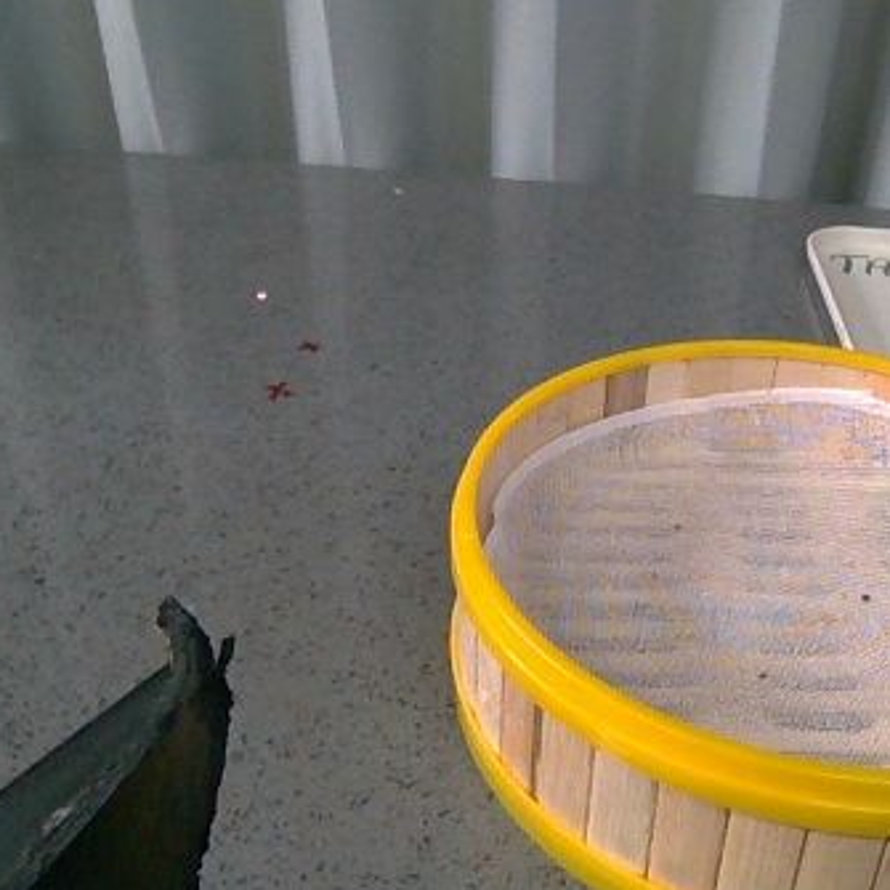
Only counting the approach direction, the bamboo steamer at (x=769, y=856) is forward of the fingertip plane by 9.0 cm.
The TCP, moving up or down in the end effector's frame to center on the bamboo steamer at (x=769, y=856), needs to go 13.3 cm down.
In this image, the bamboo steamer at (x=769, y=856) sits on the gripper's right.
